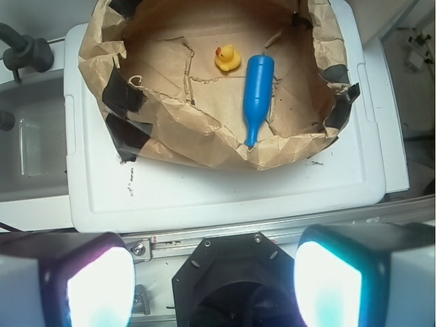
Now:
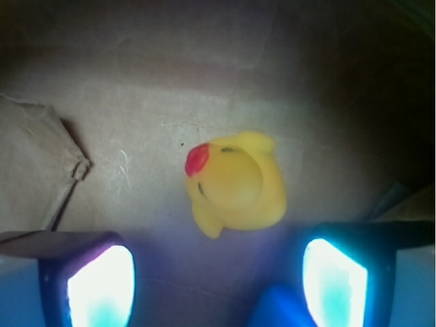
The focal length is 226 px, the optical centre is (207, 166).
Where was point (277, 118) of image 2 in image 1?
[239, 28]
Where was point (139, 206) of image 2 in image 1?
[210, 58]
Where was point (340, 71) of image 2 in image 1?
[251, 11]
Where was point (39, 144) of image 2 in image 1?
[177, 50]
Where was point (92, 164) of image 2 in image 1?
[194, 51]
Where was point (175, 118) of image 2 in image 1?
[213, 34]
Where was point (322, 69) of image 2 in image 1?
[247, 11]
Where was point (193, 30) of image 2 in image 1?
[212, 10]
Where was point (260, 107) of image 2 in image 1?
[234, 26]
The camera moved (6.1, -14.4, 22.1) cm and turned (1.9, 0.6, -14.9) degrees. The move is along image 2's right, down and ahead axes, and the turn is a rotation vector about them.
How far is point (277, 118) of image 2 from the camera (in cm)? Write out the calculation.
Same point in image 1: (239, 28)
Lens distortion: too large to triangulate
Depth by eye: about 8.2 cm
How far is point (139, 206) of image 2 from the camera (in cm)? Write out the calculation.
Same point in image 1: (210, 58)
Lens distortion: small
Corrected for the turn = (210, 58) rotated by (-1.9, -0.6, 14.9) degrees = (234, 71)
Disparity in y = 71 - 206 = -135 px
Pixels from centre = 71 - 166 = -95 px
Depth = (focal length * move down - pixels from centre * move ahead) / disparity = (226 * (-14.4) - (-95) * 22.1) / (-135) = (-3254.4 - (-2099.5)) / (-135) = -1154.9 / (-135) = 8.6 cm
